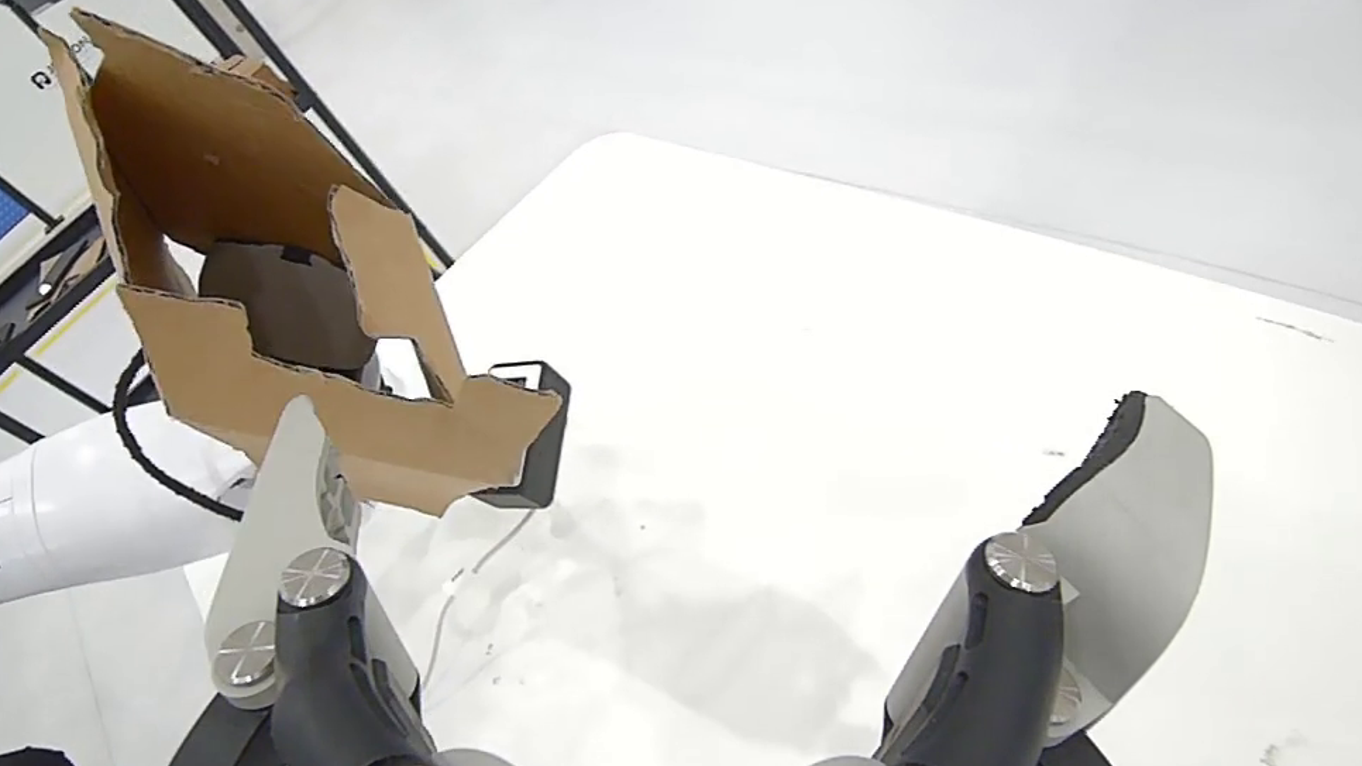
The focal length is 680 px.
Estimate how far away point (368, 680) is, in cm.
7.9
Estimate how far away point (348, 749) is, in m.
0.069
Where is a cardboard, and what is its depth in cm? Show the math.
Position in the image: (195, 154)
Opposite edges: (148, 365), (369, 182)
Apparent size = √((369 - 148)² + (365 - 182)²) = 287 px
Real size ≈ 6.4 cm
Distance from the camera = focal length · real size / apparent size = 680 · 6.4 / 287 = 15.2 cm
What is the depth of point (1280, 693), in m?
0.273
